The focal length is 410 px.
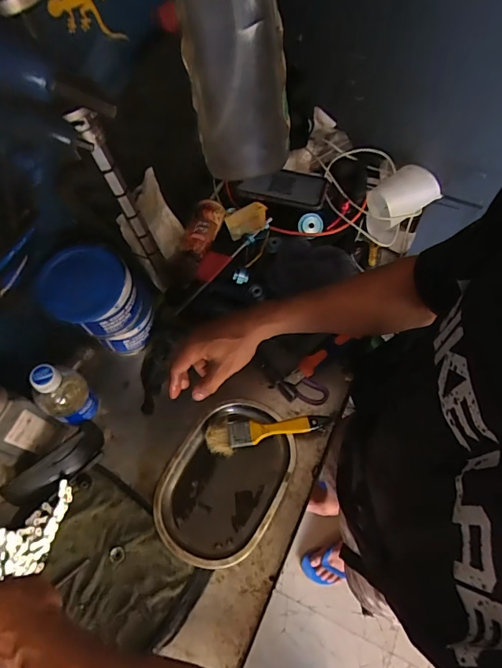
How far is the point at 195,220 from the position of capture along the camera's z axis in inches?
26.65

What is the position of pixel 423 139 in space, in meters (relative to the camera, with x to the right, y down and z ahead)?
(0.326, -0.367, 0.776)

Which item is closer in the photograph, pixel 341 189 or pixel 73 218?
pixel 73 218

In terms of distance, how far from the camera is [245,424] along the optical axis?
59.4 cm

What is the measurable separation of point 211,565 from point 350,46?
0.726 meters

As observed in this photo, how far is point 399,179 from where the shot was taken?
70.1 cm

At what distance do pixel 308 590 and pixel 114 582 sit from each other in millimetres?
930

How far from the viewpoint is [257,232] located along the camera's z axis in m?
0.677

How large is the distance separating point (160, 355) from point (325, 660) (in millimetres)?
1138

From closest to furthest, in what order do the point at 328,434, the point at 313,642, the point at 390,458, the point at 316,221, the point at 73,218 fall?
the point at 390,458
the point at 73,218
the point at 328,434
the point at 316,221
the point at 313,642

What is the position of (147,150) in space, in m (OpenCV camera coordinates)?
(-0.142, -0.253, 0.565)

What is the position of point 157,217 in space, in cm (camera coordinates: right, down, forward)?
(-14.4, -17.8, 63.1)

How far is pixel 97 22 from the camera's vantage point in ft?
1.508

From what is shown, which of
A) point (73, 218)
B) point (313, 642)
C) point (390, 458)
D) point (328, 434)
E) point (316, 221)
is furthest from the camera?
point (313, 642)

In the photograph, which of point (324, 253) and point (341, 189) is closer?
point (324, 253)

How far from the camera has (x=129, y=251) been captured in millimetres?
576

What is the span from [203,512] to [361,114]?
1.124 metres

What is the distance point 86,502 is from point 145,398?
0.163m

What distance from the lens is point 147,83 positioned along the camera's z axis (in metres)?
0.540

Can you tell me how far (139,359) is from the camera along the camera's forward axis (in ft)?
2.177

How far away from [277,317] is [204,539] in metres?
0.970

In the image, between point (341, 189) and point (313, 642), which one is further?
point (313, 642)

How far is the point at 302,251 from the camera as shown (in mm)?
636
